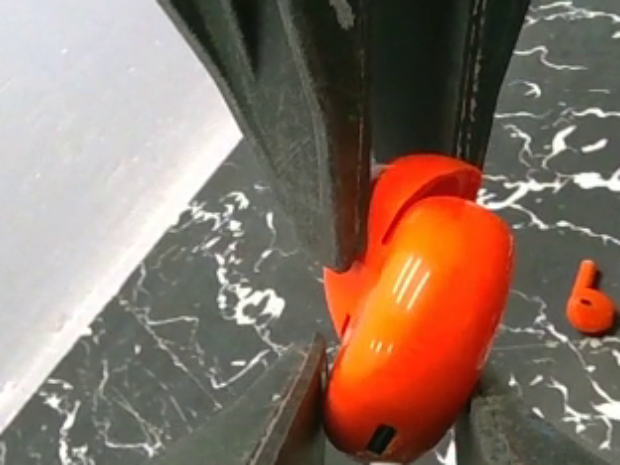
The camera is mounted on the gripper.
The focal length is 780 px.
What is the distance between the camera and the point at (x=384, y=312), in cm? 11.4 centimetres
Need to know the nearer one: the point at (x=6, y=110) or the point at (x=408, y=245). the point at (x=408, y=245)
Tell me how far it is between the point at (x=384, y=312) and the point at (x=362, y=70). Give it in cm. 3.8 centimetres
